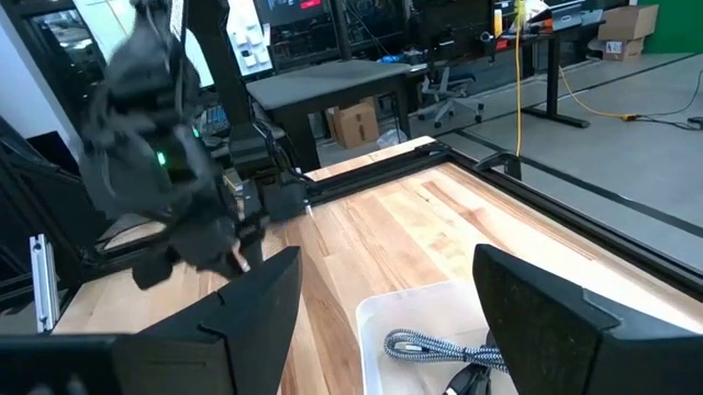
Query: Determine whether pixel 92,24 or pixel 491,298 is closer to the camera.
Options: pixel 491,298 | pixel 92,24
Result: pixel 491,298
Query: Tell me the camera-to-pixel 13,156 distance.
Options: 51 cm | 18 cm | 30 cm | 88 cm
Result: 51 cm
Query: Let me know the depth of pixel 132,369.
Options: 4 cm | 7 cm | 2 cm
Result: 4 cm
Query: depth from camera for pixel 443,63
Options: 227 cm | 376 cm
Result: 227 cm
